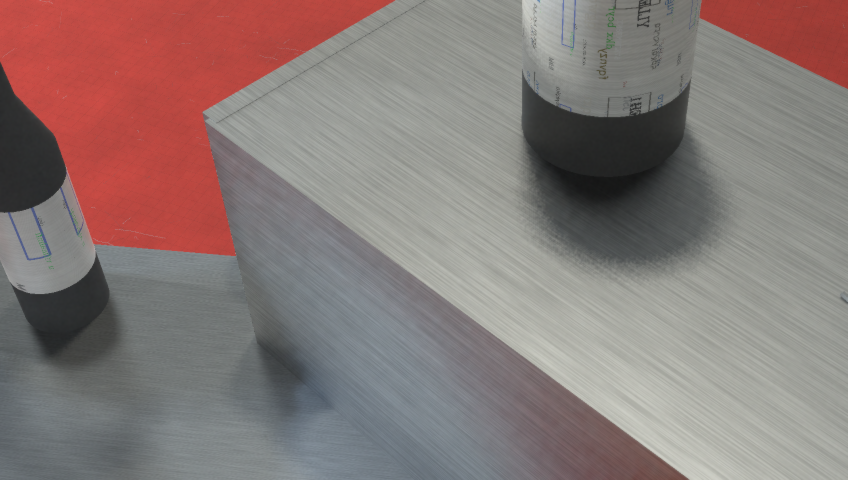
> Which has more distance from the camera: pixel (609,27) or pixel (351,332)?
pixel (351,332)
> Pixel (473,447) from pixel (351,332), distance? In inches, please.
4
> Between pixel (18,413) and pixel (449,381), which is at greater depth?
pixel (18,413)
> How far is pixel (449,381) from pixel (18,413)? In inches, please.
13
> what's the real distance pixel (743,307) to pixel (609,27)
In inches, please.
6
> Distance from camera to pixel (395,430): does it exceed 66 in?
No
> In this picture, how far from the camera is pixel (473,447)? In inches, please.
25
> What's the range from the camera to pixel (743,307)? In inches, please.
22
